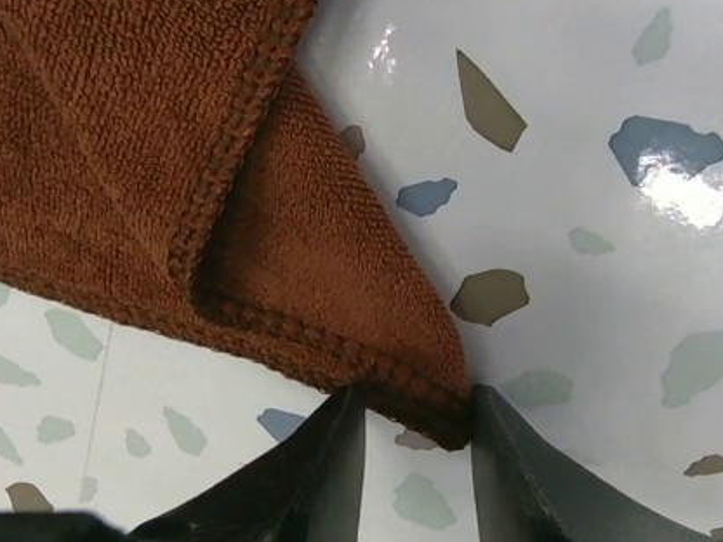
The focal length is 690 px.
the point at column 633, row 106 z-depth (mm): 111
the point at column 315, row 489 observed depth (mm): 87
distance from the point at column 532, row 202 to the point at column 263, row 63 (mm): 52
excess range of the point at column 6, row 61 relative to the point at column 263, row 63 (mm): 22
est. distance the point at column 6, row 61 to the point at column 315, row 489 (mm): 99
